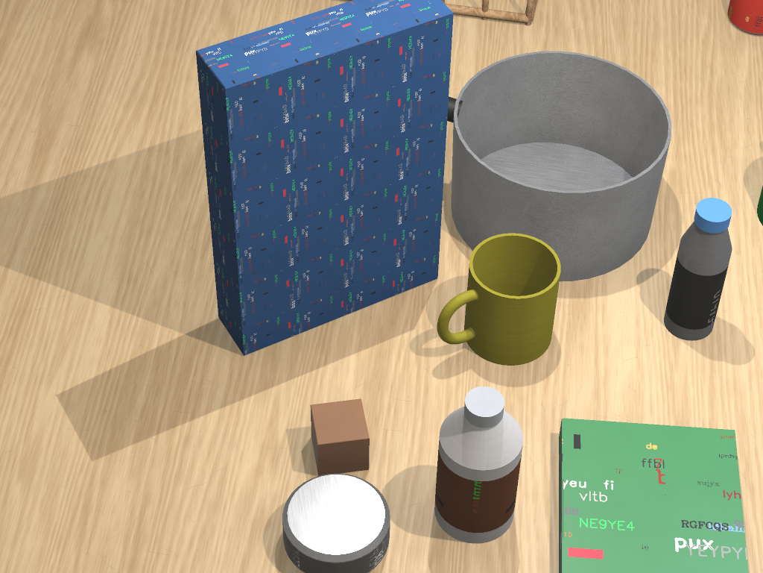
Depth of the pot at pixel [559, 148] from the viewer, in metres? Around 1.61m.
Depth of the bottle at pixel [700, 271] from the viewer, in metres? Around 1.38m.
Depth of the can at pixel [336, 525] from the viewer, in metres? Around 1.25m.
